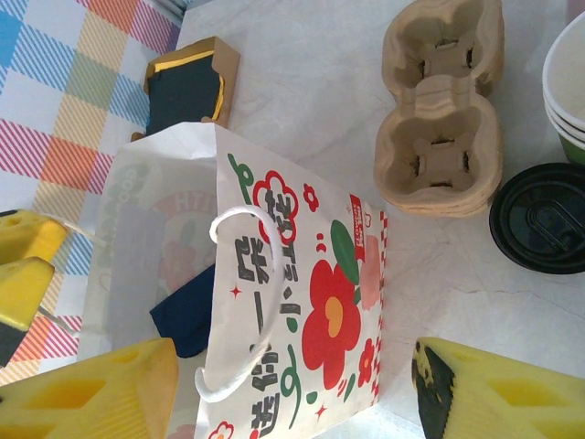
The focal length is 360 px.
Distance the end effector must still advance to come level with the cardboard cup carrier located at (440, 144)?
a) 41 cm b) 86 cm c) 29 cm d) 60 cm
=> c)
Forward gap along the gripper's axis between gripper tips and the black lid located at (537, 215)?
a) 21 cm b) 10 cm c) 4 cm d) 46 cm
=> a)
How far apart sideways are the gripper tips and the black lid located at (537, 215), and in what direction?
a) right: 21 cm b) left: 21 cm
=> a)
Would a move to the left bring the gripper in line with the cardboard cup carrier located at (440, 144)?
a) No b) Yes
=> a)
